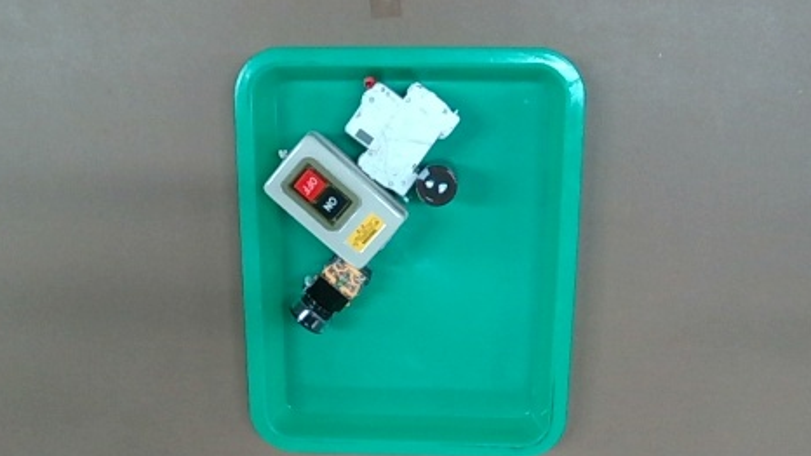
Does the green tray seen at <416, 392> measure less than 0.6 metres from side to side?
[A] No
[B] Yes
B
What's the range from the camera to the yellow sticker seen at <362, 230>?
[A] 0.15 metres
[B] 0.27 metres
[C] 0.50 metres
C
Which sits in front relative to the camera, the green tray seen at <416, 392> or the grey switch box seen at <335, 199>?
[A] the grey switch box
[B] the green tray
A
